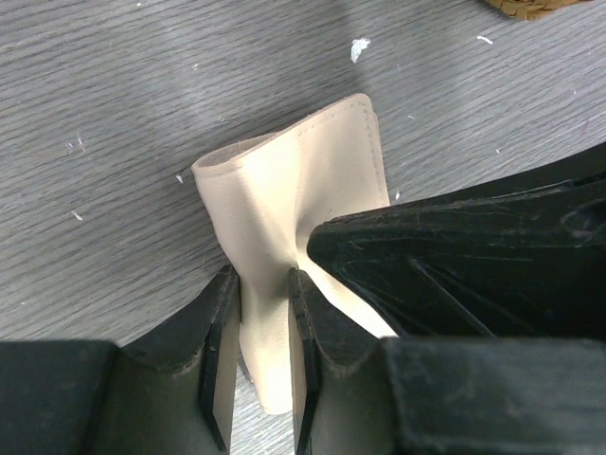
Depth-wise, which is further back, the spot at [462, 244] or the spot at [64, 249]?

The spot at [64, 249].

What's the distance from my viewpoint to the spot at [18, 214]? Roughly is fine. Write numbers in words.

Five inches.

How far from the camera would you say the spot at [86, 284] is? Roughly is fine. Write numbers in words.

Five inches.

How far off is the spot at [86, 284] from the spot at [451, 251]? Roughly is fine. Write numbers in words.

Four inches.

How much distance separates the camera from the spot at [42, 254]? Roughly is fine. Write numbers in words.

Five inches.

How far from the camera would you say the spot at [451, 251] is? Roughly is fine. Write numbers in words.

Four inches.

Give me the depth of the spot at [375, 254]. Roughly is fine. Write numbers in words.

Five inches.

